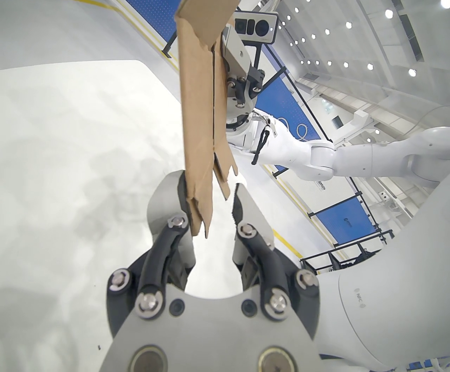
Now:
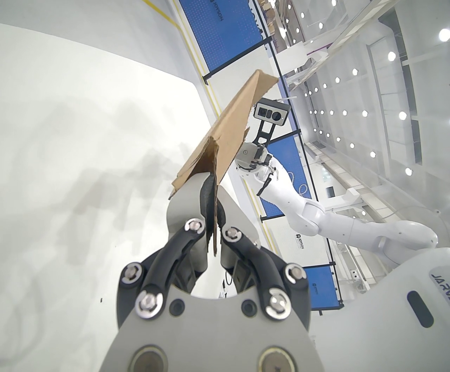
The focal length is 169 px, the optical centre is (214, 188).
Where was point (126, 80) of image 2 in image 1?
[45, 90]
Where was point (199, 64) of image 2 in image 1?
[153, 38]
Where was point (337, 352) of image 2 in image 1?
[386, 300]
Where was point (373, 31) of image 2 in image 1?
out of view
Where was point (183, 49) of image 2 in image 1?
[130, 30]
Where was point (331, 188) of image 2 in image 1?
[337, 118]
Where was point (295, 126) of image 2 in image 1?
[278, 66]
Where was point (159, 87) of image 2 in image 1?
[93, 80]
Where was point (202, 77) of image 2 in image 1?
[162, 51]
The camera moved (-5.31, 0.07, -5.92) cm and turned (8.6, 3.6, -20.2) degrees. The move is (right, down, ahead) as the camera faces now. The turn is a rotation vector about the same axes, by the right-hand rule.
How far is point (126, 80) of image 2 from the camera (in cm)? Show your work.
In image 1: (45, 90)
Lens distortion: too large to triangulate
Estimated depth ≈ 32.3 cm
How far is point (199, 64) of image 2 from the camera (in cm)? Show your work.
In image 1: (153, 38)
Lens distortion: too large to triangulate
Estimated depth ≈ 283.5 cm
